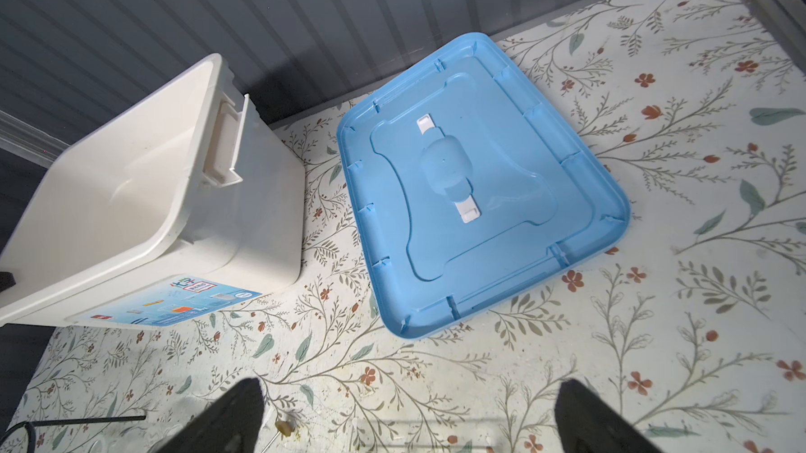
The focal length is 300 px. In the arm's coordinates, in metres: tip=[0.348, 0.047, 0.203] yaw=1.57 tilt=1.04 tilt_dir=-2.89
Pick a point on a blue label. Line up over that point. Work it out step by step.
Blue label: pixel (180, 299)
Where the gripper would land: (496, 403)
Offset right in the picture: about -0.339 m
Offset up in the picture: about 0.103 m
Picture right, in the arm's axes = (cos(yaw), sin(yaw)) = (cos(1.57), sin(1.57)) = (0.001, 1.000)
Picture up, in the arm's axes = (-sin(yaw), cos(yaw)) = (-1.000, 0.001)
Move = offset right * picture right + offset up * picture up = -0.339 * (0.001, 1.000) + 0.103 * (-1.000, 0.001) = (-0.103, -0.339) m
New position = tip + move = (0.348, 0.047) + (-0.103, -0.339) = (0.245, -0.292) m
Distance to move = sqrt((-0.103)^2 + (-0.339)^2) = 0.354 m
Lined up to begin with (within 0.02 m)? 0.354 >= 0.02, so no
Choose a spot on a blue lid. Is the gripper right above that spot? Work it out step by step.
Blue lid: pixel (487, 201)
Where the gripper would land: (496, 403)
Offset right in the picture: about 0.017 m (as if seen from straight overhead; perspective puts the point's pixel left of the landing spot)
Offset up in the picture: about 0.174 m
Picture right, in the arm's axes = (cos(yaw), sin(yaw)) = (cos(1.57), sin(1.57)) = (0.001, 1.000)
Picture up, in the arm's axes = (-sin(yaw), cos(yaw)) = (-1.000, 0.001)
Move = offset right * picture right + offset up * picture up = 0.017 * (0.001, 1.000) + 0.174 * (-1.000, 0.001) = (-0.174, 0.017) m
New position = tip + move = (0.348, 0.047) + (-0.174, 0.017) = (0.174, 0.064) m
Distance to move = sqrt((-0.174)^2 + 0.017^2) = 0.175 m
Lined up (within 0.02 m)? 0.175 >= 0.02, so no
